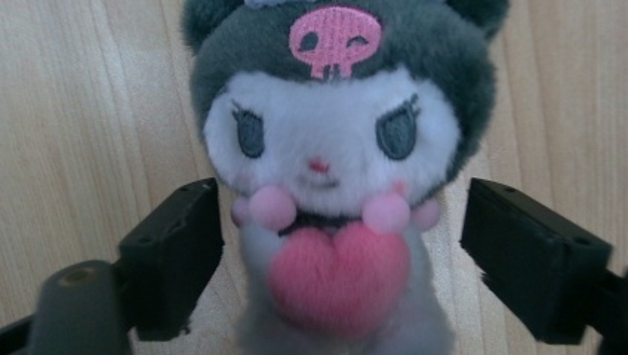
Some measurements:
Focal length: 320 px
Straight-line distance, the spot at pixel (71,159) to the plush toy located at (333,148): 10.4 cm.
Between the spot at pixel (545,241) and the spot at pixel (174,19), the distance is 12.3 cm.
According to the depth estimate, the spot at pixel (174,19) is 10.8 cm from the camera.
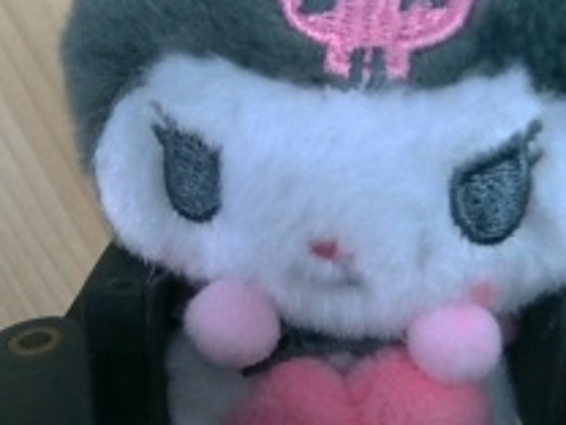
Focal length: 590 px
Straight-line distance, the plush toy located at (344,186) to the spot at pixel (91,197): 22.4 cm.
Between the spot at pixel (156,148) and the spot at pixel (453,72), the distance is 3.5 cm.
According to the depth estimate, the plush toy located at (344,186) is 6.7 cm from the camera.
